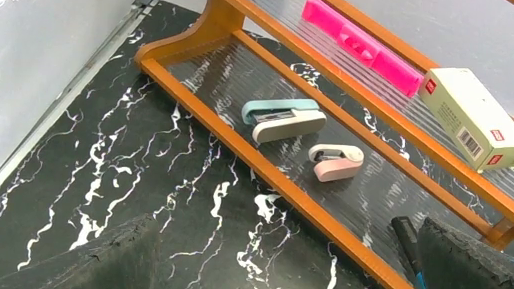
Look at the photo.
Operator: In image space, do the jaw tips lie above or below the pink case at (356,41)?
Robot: below
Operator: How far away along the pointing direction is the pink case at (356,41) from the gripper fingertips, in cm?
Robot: ~32.1 cm
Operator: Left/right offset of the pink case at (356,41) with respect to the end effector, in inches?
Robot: 2.7 in to the right
